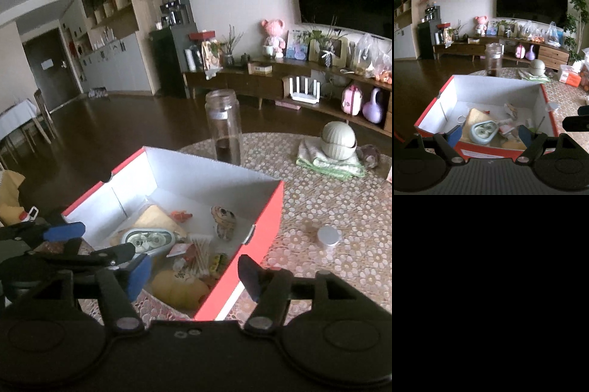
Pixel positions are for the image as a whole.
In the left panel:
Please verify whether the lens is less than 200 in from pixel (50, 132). yep
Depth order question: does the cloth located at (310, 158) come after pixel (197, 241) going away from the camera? yep
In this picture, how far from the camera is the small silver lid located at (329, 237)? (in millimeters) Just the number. 311
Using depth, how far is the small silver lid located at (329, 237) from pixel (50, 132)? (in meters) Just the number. 3.601
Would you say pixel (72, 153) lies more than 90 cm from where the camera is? yep
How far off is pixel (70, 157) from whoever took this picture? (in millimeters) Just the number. 2092
